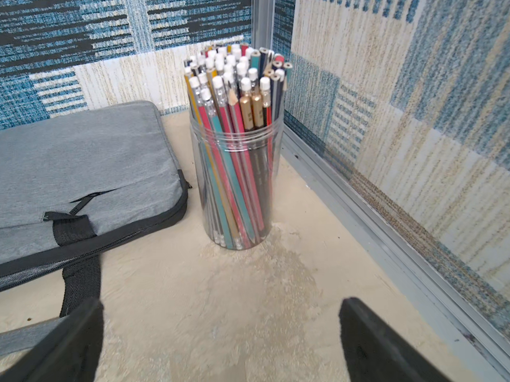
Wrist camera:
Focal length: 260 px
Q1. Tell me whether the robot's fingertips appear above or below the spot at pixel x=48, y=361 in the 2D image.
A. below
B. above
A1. B

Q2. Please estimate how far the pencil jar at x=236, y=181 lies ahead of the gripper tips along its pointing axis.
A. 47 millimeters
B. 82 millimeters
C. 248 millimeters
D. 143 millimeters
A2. D

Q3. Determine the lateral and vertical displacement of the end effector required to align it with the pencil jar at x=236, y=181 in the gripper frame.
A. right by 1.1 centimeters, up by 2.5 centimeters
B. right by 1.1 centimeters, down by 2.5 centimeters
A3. B

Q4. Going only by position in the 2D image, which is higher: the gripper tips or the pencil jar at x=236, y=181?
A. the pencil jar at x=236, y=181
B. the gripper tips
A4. A

